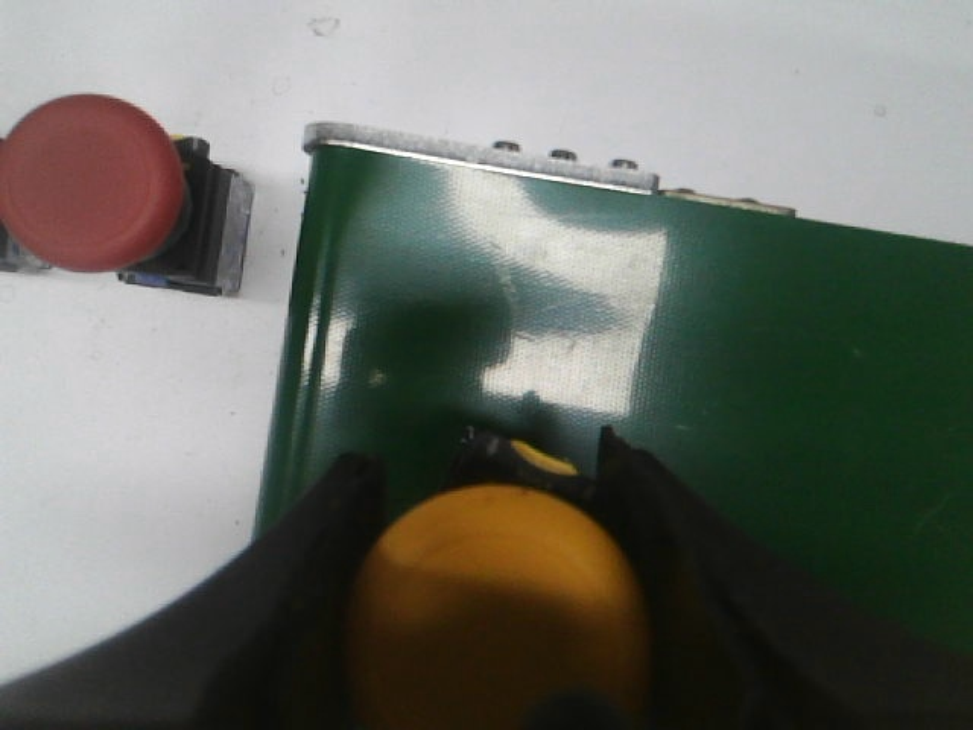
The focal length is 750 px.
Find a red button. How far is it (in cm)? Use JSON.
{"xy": [93, 186], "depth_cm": 15.9}
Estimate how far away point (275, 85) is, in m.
0.237
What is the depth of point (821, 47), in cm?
24.6
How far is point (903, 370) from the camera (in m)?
0.171
